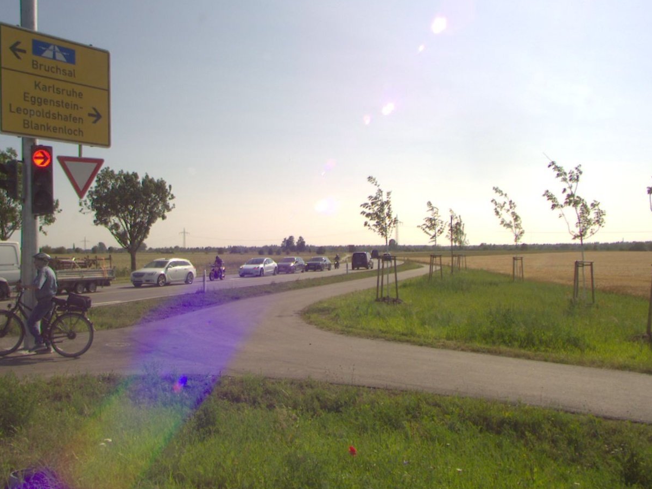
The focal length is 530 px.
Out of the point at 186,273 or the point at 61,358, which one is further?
the point at 186,273

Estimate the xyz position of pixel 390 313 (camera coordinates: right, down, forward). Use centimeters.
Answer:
(190, 203, 1648)

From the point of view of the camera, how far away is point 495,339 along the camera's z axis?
11.7 metres

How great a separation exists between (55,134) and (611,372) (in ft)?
33.3

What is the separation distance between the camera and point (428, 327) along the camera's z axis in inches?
531

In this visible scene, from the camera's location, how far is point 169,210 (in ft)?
170

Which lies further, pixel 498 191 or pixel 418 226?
pixel 498 191

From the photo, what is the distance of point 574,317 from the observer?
18.2m

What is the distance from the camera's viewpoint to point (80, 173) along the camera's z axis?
30.1ft

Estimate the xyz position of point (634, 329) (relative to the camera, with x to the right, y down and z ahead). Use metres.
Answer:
(8.08, 2.20, 15.45)

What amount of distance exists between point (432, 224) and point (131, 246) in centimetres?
2985

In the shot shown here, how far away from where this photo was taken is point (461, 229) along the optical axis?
192 ft

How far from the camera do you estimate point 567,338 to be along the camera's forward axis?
11.7 metres

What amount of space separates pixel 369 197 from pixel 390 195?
0.84 m

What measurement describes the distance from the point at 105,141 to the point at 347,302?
12.0m

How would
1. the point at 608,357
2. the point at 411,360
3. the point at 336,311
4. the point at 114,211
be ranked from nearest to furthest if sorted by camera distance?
the point at 411,360, the point at 608,357, the point at 336,311, the point at 114,211

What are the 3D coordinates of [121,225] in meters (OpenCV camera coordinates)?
(-19.97, -1.84, 49.83)

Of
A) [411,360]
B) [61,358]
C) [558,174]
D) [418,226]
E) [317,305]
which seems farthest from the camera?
[418,226]

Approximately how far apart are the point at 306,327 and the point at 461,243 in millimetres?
46761

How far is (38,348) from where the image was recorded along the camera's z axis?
26.3 feet

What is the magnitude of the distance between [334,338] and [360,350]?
1.45 m

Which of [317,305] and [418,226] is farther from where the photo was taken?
[418,226]

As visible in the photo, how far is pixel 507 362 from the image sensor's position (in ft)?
32.5
